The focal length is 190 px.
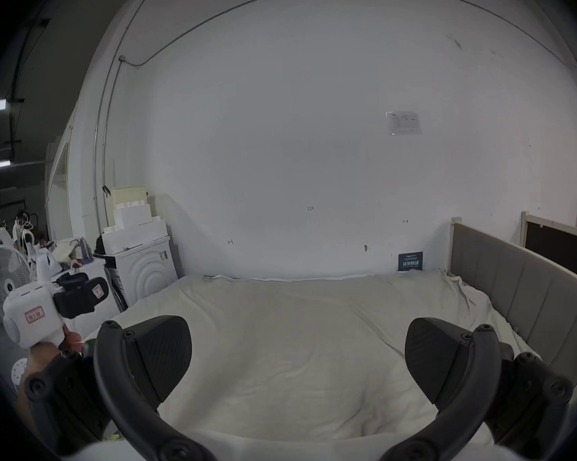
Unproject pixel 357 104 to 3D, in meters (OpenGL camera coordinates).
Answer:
(0.427, 0.806, -0.999)

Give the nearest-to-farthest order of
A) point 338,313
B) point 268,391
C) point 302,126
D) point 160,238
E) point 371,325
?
point 268,391
point 371,325
point 338,313
point 302,126
point 160,238

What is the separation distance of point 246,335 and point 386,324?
1.891 feet

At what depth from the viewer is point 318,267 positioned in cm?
127.5

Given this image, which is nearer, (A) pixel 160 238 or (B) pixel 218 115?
(B) pixel 218 115

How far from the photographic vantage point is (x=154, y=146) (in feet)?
4.959

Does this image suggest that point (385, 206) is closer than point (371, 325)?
No

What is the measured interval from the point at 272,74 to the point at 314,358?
1.667 m

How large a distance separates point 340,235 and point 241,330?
803 millimetres

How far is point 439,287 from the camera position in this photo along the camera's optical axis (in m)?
0.761

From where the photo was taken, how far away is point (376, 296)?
86.8 cm

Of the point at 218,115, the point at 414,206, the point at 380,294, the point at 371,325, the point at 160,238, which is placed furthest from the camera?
the point at 160,238

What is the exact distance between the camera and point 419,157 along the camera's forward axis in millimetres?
960

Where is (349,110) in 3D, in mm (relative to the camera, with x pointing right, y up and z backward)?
(375, 763, -1023)

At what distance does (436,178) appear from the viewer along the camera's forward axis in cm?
94.6

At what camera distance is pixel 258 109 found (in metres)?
1.177

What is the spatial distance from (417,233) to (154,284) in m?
1.948

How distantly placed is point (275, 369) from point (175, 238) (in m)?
1.522

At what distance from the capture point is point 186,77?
1281 mm

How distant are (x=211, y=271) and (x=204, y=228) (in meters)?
0.369

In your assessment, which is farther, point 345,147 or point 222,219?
point 222,219

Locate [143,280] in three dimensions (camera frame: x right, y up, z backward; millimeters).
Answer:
(-1102, -387, -1176)

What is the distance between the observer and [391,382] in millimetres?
392
